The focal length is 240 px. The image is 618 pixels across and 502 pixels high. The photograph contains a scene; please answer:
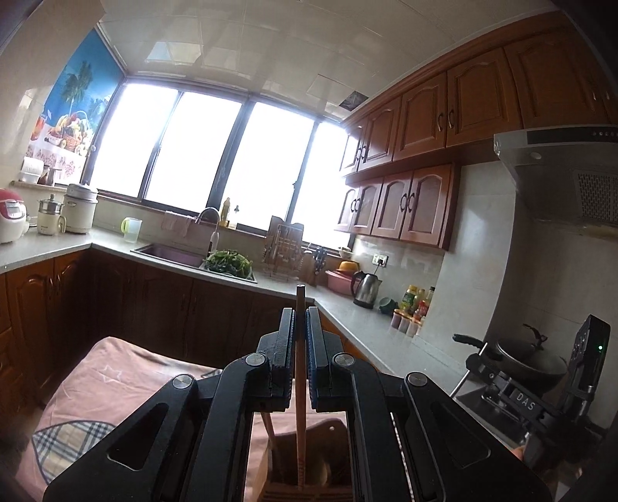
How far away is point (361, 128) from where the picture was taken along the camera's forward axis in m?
1.683

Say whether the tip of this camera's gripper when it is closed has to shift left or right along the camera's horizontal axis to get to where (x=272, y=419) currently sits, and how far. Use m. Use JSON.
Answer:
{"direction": "left", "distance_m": 0.052}

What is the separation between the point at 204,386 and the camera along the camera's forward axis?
64mm

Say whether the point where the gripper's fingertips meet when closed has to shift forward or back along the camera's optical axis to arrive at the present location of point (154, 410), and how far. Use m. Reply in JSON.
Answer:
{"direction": "back", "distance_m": 0.084}

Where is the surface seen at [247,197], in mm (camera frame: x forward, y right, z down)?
(1992, -431, -478)

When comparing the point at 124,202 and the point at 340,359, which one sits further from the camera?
the point at 124,202

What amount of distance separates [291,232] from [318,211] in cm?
53.9

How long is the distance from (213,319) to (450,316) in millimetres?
1223

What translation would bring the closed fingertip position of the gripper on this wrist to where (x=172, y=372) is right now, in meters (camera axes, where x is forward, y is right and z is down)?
(0.330, -0.297, 0.249)

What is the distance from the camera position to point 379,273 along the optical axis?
1758 mm

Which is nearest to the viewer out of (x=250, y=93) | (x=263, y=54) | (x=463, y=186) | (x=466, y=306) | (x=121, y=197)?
(x=466, y=306)

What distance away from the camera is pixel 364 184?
1711mm

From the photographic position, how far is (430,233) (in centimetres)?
100.5

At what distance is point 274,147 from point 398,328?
177.6cm

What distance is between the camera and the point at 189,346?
1.264 metres

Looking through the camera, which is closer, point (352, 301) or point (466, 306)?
point (466, 306)

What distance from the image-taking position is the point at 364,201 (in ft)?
5.528

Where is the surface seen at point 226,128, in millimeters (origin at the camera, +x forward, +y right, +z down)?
(1863, -638, -1120)

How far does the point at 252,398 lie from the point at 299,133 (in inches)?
91.04

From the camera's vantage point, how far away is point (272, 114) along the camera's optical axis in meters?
1.960

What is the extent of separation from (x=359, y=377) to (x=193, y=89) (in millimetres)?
2434

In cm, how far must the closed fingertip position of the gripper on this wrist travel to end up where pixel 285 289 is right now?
134.2

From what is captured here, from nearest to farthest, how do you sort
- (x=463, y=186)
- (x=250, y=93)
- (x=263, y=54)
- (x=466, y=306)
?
(x=466, y=306)
(x=463, y=186)
(x=263, y=54)
(x=250, y=93)

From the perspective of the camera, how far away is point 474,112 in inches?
26.16

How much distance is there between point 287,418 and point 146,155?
2193 mm

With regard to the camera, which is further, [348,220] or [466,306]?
[348,220]

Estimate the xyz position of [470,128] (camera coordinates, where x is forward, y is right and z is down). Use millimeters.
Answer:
(693, 718, -519)
